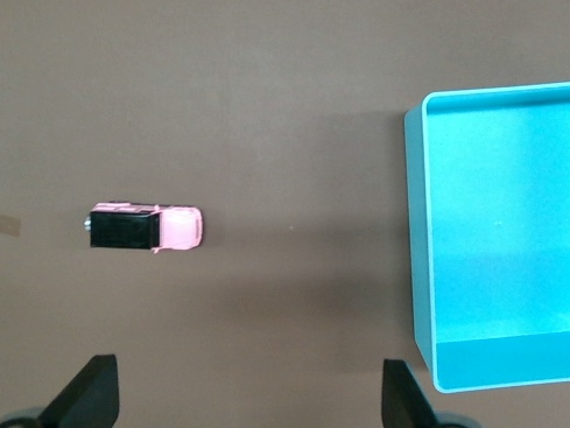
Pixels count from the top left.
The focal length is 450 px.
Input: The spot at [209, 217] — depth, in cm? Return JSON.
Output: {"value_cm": 56.1}
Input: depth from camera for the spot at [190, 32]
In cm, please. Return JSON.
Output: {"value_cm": 52.9}
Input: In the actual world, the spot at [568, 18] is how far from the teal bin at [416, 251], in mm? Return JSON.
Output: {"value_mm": 335}
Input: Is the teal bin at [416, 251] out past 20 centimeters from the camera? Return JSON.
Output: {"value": true}
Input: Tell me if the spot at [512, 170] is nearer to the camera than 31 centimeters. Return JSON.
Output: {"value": false}
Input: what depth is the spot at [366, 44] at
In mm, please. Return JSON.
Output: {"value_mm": 534}
